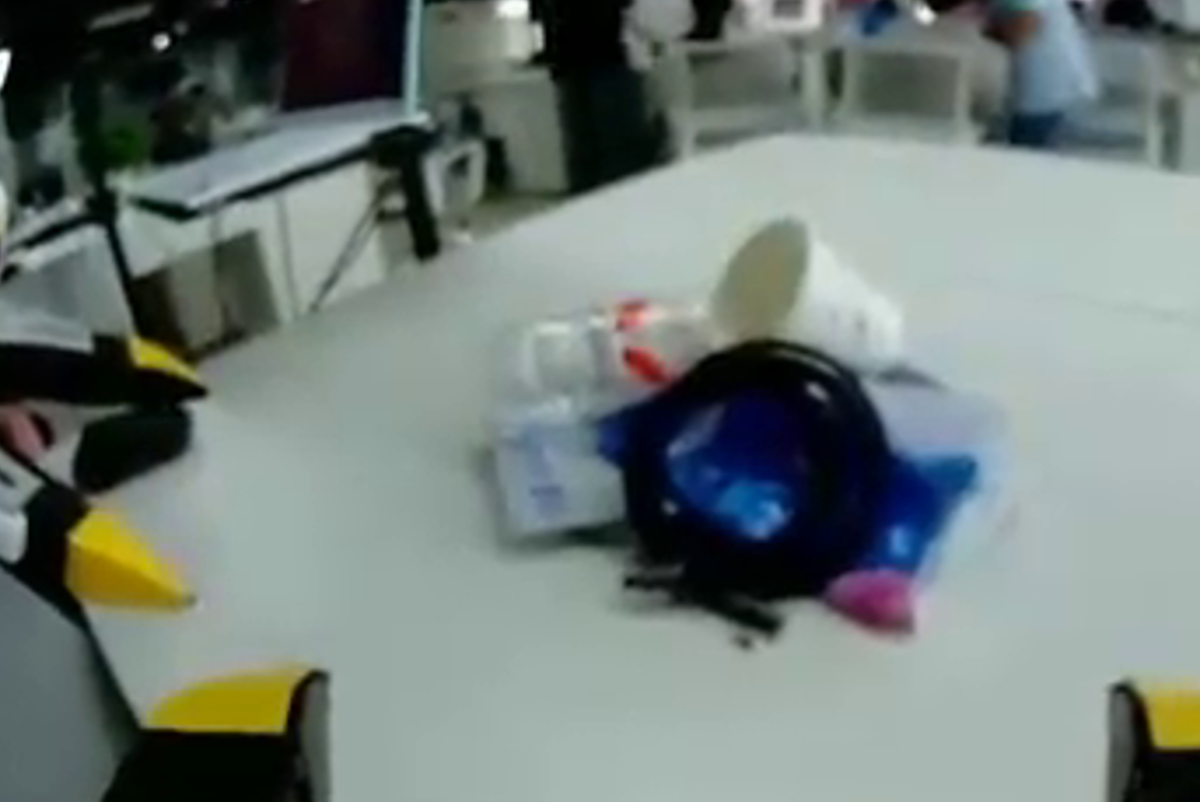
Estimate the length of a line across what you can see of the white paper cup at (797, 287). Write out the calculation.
Real size ≈ 8.8 cm
Endpoints: (726, 271), (896, 310)
Apparent size = √((896 - 726)² + (310 - 271)²) = 174 px
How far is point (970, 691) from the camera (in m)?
0.22
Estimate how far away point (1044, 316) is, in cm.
47.9
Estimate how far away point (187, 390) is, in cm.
30.7
